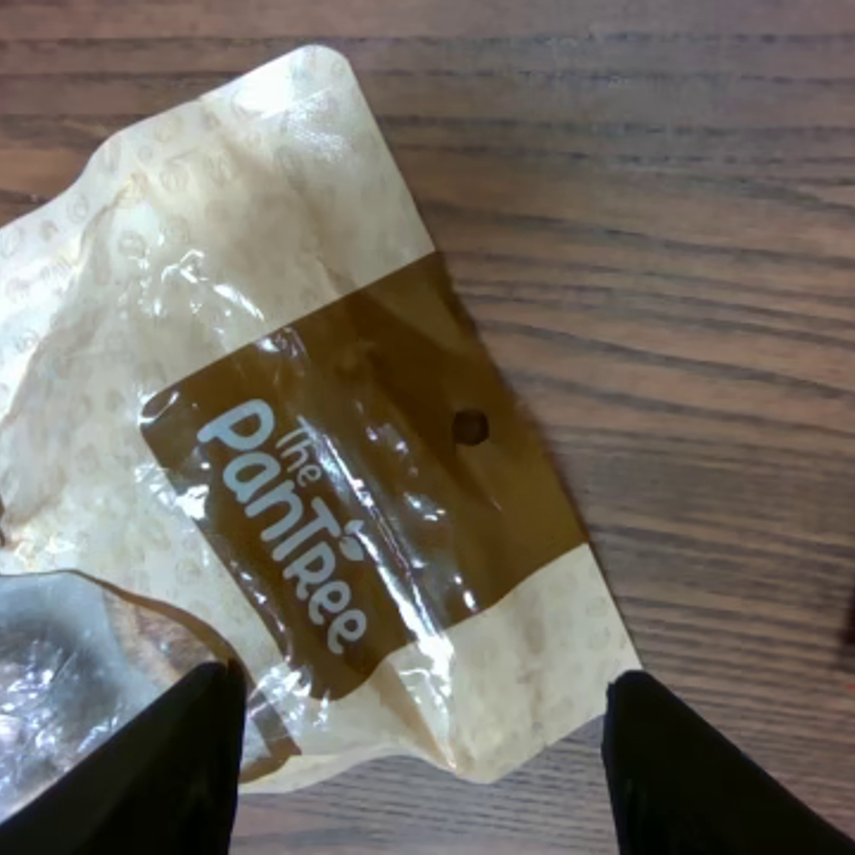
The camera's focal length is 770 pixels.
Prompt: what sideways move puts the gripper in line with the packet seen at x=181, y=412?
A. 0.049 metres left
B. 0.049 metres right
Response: A.

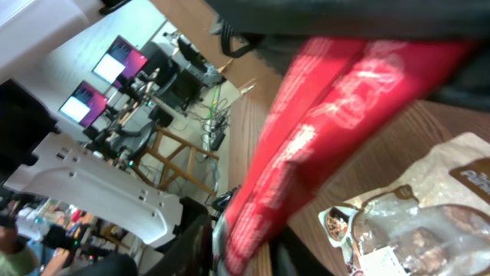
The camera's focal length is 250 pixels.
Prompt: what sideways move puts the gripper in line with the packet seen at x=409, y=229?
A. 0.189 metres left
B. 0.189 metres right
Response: B.

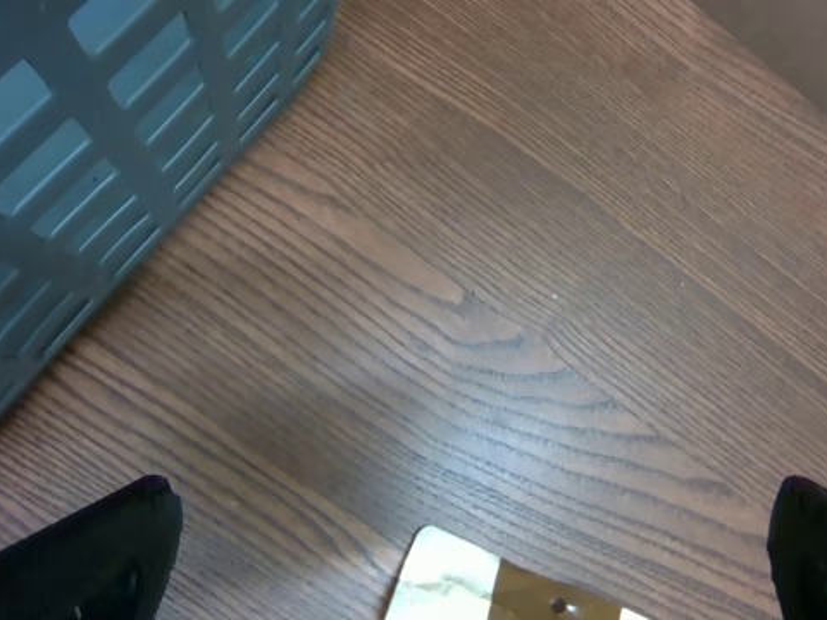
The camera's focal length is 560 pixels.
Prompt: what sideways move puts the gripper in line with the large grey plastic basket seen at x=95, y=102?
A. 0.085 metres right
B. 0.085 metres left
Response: B.

